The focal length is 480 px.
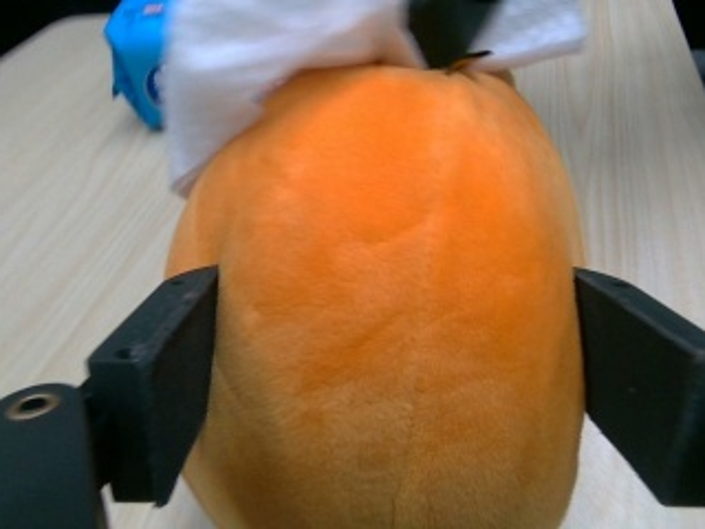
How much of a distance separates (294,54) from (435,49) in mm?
33

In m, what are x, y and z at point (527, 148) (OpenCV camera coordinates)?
(0.034, -0.022, 0.092)

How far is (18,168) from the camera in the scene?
32.8 cm

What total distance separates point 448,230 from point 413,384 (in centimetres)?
2.5

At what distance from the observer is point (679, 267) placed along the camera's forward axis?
7.75 inches

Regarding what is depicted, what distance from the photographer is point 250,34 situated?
0.102 m

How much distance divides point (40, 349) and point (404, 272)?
0.695 feet

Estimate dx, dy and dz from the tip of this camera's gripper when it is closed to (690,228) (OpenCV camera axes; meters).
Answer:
(0.140, -0.024, 0.096)

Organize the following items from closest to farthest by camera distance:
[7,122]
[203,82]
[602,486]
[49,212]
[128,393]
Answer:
[128,393] < [203,82] < [602,486] < [49,212] < [7,122]

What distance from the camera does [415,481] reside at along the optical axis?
70mm

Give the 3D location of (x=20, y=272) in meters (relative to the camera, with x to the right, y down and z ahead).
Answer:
(-0.179, 0.004, 0.255)

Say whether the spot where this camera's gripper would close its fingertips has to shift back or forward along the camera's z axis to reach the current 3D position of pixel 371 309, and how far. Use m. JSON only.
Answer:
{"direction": "back", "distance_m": 0.039}

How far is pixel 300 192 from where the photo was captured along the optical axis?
0.261ft

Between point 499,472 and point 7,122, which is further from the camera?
point 7,122

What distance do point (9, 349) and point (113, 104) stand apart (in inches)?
8.84

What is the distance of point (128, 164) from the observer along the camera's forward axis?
0.310 metres

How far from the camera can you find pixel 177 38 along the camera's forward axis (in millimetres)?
103

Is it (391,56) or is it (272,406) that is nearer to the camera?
(272,406)

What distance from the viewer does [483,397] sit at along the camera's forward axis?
0.236 ft

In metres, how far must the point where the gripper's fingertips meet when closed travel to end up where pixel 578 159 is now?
0.186

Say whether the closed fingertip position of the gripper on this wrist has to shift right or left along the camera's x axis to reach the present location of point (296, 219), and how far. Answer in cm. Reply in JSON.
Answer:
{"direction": "left", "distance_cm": 1.8}

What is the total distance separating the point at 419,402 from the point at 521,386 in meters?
0.016

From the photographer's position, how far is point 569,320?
0.083 meters

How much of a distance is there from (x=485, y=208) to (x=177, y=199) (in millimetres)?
237

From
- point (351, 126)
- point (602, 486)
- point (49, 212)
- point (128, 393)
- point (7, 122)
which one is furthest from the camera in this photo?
point (7, 122)

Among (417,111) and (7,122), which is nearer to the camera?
(417,111)

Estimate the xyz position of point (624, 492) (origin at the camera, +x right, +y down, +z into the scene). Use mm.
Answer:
(83, 70, 146)
